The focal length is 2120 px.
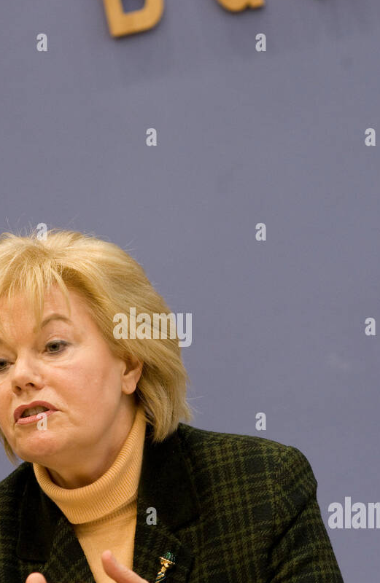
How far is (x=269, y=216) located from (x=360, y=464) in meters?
0.64

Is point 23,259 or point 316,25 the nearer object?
point 23,259

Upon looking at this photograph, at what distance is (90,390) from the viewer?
3.24 meters

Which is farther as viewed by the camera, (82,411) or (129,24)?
(129,24)

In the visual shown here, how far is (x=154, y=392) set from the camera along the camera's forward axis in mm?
3474

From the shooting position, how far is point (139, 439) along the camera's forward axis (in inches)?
136

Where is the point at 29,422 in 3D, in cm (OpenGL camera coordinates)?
(-24, -19, -313)

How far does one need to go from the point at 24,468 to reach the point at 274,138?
68.9 inches

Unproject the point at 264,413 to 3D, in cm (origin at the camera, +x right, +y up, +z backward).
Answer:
(18, -29, -508)

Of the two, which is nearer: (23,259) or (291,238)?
(23,259)

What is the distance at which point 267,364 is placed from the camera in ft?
16.7

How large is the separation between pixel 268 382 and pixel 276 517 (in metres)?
1.94

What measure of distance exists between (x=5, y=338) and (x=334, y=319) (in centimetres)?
196

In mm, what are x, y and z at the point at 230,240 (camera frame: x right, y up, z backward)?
(97, 122, -5127)

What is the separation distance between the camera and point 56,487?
3367mm

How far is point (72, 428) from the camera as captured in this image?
3188 mm

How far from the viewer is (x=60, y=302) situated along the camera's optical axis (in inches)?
129

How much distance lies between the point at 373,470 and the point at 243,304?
0.50 meters

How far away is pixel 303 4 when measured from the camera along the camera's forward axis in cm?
516

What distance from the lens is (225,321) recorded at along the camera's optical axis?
5.12 m

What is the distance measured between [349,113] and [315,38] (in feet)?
0.65
